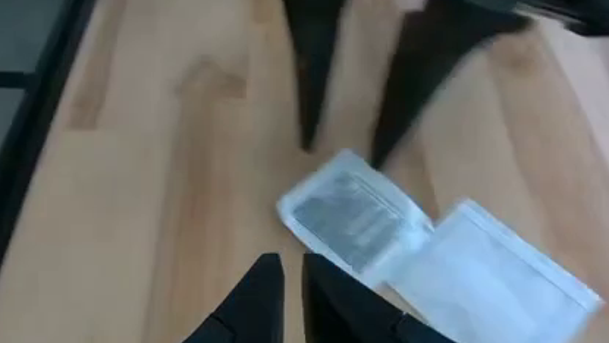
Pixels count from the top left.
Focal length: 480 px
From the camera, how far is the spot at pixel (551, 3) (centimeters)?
Approximately 19.1 cm
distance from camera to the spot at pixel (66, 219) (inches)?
Approximately 7.8 in
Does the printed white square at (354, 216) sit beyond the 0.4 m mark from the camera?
No
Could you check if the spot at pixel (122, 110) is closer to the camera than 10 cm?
No
